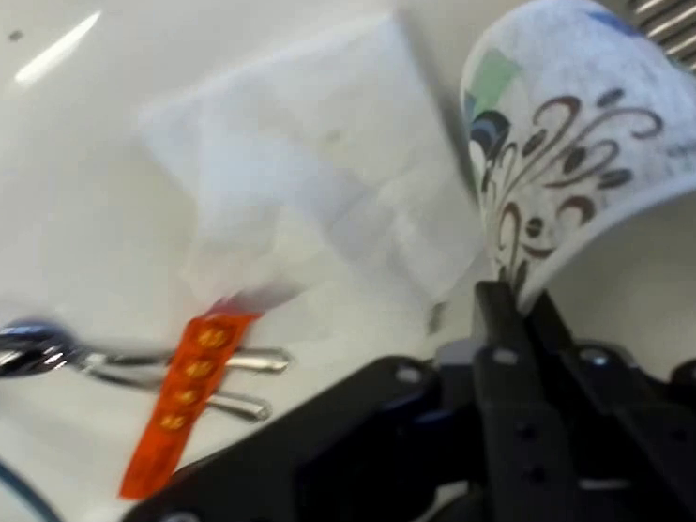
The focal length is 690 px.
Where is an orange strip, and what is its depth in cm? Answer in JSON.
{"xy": [213, 334], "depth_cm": 35.7}
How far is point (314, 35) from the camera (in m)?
0.276
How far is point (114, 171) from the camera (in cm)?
30.8
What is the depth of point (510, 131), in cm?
18.3
